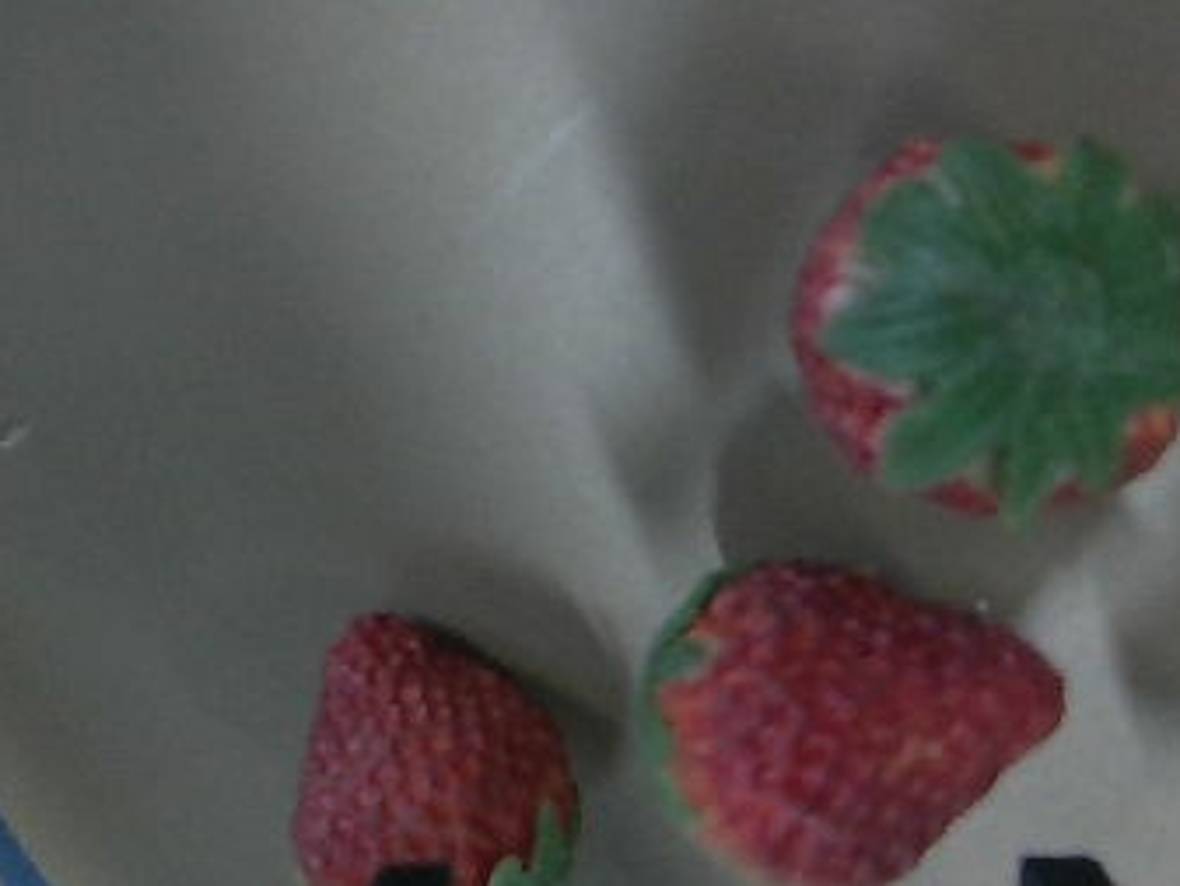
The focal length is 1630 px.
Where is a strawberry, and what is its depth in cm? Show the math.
Location: (828, 716)
Endpoints: (706, 582), (949, 824)
Apparent size = sqrt((949 - 706)^2 + (824 - 582)^2) = 343 px
Physical size ≈ 3.2 cm
Distance = focal length * physical size / apparent size = 1630 * 3.2 / 343 = 15.2 cm
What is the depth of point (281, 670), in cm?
20.1
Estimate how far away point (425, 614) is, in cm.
18.9
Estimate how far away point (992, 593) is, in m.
0.162
